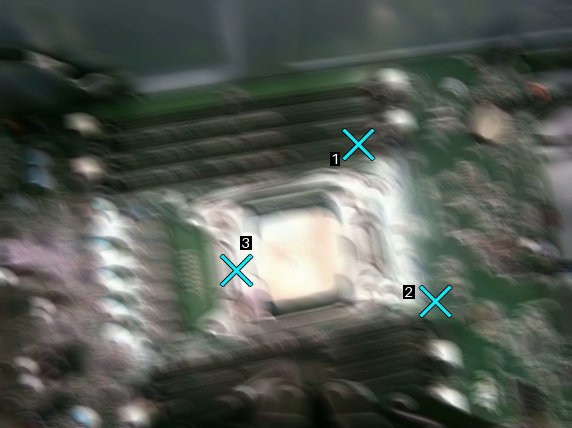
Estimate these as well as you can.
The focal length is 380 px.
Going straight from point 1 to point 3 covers 0.089 m.
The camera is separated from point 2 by 0.197 m.
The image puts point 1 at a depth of 0.193 m.
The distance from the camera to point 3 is 0.183 m.
